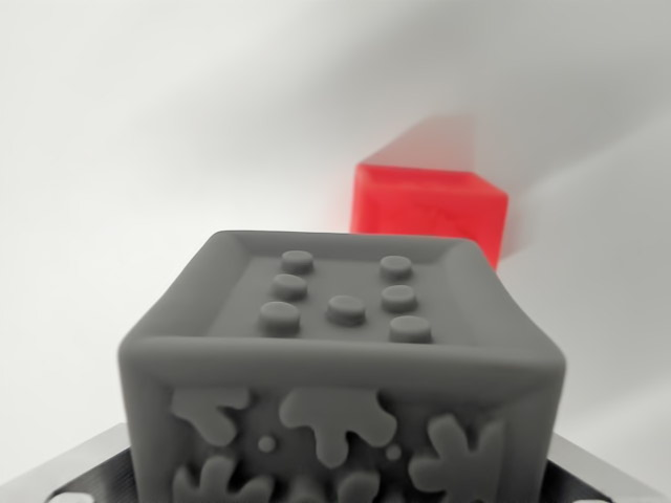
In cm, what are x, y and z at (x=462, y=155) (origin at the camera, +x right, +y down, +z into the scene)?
(5.3, -4.3, 23.6)

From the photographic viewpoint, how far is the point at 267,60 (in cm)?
22.5

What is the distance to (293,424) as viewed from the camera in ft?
0.231

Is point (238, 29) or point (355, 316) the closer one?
point (355, 316)

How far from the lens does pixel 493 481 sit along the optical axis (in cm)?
7.6

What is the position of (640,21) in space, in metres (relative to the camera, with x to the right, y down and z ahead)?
(0.122, -0.095, 0.219)

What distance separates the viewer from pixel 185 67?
0.226 metres

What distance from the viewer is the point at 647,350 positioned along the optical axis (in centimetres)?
26.4

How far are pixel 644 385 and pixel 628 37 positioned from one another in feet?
0.547

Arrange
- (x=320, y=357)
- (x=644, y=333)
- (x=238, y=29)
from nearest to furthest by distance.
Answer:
(x=320, y=357) → (x=238, y=29) → (x=644, y=333)

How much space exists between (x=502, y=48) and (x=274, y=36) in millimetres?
95

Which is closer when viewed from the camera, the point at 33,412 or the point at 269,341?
the point at 269,341

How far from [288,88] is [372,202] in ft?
0.238

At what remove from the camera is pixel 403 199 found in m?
0.190

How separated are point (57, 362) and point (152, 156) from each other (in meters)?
0.118

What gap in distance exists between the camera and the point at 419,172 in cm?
22.7

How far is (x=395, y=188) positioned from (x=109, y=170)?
0.134 meters

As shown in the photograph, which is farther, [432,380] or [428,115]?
[428,115]

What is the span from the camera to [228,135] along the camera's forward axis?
23.4 cm

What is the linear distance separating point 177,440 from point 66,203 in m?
0.205

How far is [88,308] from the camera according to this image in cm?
25.9

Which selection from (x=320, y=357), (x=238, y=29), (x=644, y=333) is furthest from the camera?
(x=644, y=333)

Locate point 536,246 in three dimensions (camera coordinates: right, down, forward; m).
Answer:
(0.090, -0.003, 0.248)
